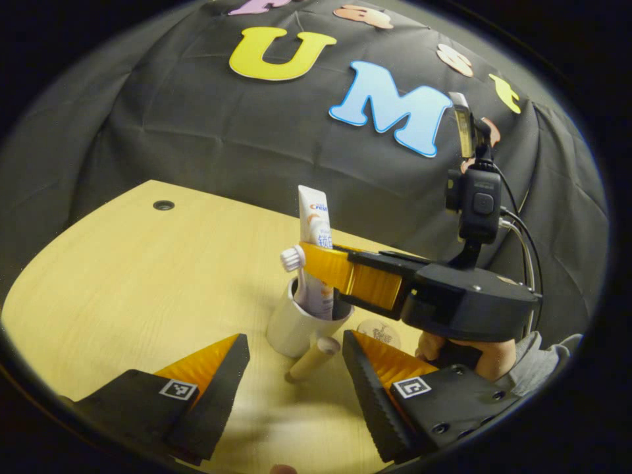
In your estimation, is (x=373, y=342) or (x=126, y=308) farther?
(x=126, y=308)

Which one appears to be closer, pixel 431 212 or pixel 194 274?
pixel 194 274

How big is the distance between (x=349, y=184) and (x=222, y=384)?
0.675m

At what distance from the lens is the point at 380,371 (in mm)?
87

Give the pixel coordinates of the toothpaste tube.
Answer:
[313, 220]

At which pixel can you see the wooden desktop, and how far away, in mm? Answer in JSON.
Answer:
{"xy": [131, 297], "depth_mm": 201}

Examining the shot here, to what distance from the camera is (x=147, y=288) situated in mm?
230

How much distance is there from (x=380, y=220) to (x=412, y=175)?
0.730 feet

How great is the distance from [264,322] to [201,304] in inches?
3.95

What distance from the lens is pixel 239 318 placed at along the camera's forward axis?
271 mm

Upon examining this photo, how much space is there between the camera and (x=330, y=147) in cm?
59.6

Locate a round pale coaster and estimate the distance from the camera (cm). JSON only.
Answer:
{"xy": [379, 329], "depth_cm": 36.3}

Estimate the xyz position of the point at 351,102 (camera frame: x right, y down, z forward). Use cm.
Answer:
(12.5, -46.7, 51.7)

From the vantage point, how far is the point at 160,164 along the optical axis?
21.40 inches

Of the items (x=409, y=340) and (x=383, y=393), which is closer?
(x=383, y=393)

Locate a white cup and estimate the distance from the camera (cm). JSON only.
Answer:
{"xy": [289, 329], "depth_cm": 22.2}

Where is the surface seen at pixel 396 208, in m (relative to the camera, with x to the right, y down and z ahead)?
(0.294, -0.118, 0.721)

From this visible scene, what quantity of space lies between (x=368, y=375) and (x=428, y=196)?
74.4 centimetres

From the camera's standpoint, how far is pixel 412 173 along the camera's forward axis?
657 mm

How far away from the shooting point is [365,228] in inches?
29.99

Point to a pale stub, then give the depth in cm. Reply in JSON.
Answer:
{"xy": [313, 360], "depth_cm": 18.5}

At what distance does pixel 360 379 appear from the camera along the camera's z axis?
0.089m
